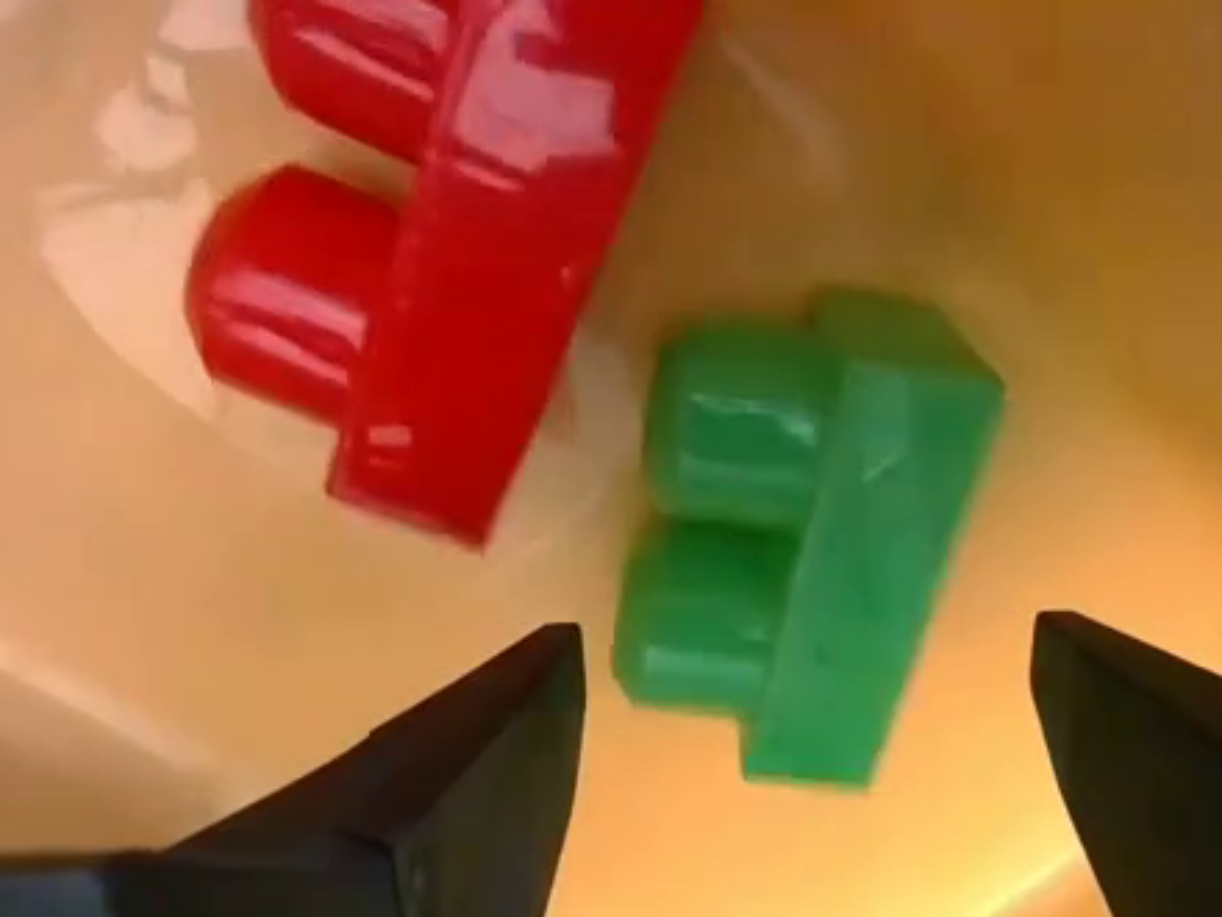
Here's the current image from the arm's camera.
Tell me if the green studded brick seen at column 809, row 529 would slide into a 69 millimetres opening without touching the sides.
yes

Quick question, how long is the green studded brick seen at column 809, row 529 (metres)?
0.069 metres

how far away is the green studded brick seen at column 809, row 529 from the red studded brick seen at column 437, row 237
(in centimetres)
5.4 centimetres

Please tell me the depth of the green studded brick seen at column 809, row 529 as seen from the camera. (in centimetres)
11.1 centimetres

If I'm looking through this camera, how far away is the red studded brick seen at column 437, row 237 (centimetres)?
8.6 centimetres

